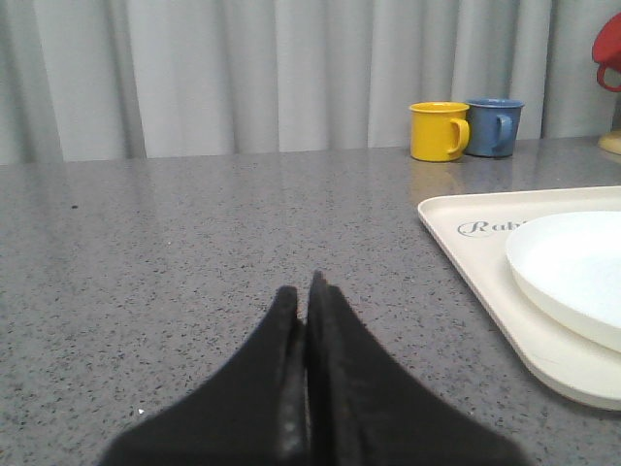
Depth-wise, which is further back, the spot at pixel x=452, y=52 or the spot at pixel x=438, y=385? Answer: My answer is the spot at pixel x=452, y=52.
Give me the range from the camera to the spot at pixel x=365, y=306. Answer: The depth is 30.4 centimetres.
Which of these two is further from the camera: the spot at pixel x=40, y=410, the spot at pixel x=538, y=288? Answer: The spot at pixel x=538, y=288 is farther.
